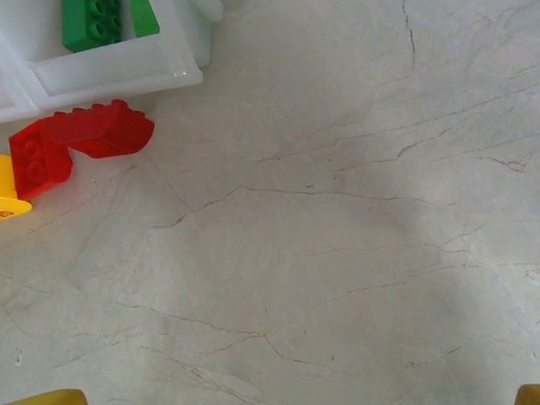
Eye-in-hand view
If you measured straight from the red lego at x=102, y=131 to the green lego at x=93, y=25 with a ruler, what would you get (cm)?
Roughly 7.2cm.
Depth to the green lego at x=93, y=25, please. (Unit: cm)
I'd say 26.3cm.
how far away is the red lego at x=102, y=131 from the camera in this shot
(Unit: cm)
Around 25.1cm.
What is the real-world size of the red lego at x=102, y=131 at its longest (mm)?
Around 61mm long.
